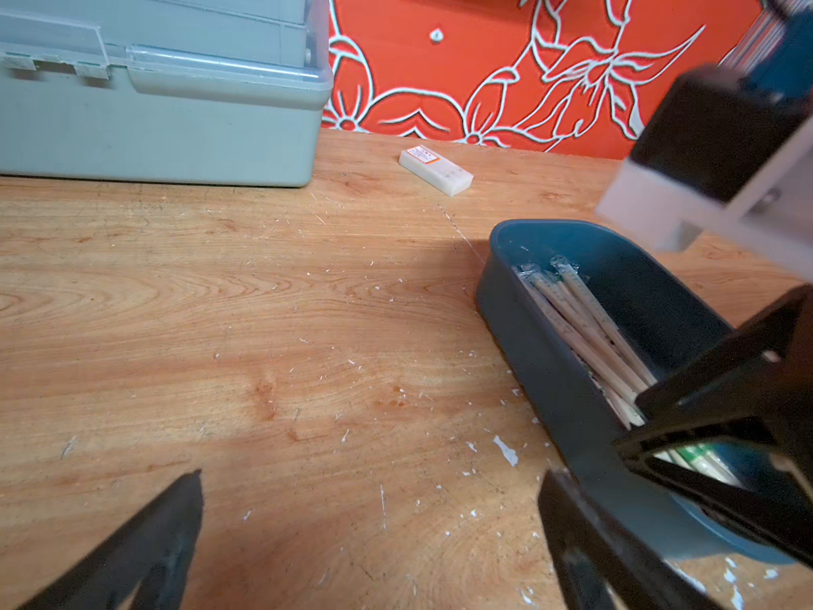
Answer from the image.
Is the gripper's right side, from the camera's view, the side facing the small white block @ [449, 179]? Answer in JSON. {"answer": "yes"}
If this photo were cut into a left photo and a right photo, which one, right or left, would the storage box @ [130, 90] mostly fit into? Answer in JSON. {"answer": "left"}
